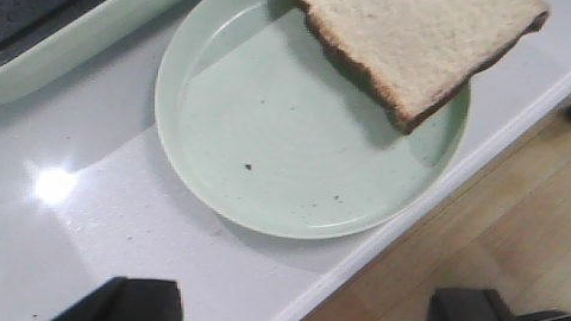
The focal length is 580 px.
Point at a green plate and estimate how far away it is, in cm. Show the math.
Location: (276, 136)
Edge pixels: (174, 36), (415, 199)
Span in pixels = √((415 - 174)² + (199 - 36)²) = 291 px
Physical span ≈ 17.6 cm
Distance from the camera = focal length · physical span / span in pixels = 580 · 17.6 / 291 = 35.1 cm
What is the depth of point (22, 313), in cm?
32.2
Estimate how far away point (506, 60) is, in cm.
37.4
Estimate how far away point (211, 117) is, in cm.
35.5
